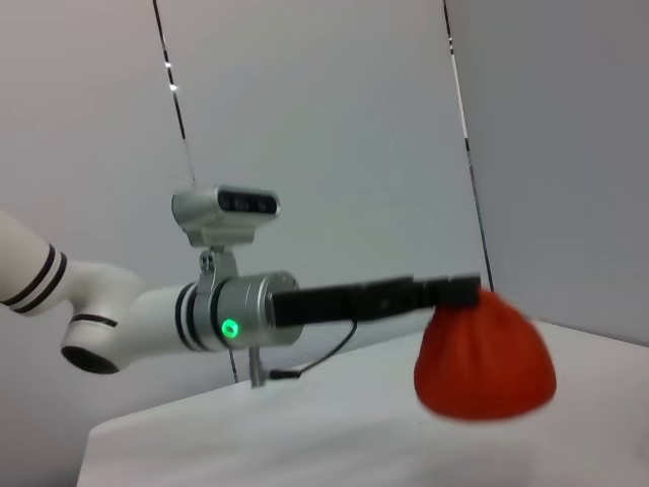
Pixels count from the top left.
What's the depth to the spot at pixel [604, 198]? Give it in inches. 27.0 inches
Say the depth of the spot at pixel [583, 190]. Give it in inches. 28.1 inches
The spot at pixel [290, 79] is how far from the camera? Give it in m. 0.845 metres
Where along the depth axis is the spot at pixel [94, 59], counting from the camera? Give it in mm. 780 millimetres
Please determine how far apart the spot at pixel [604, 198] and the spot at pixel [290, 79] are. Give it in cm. 43.0 centimetres
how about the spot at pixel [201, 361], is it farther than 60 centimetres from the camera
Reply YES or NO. YES
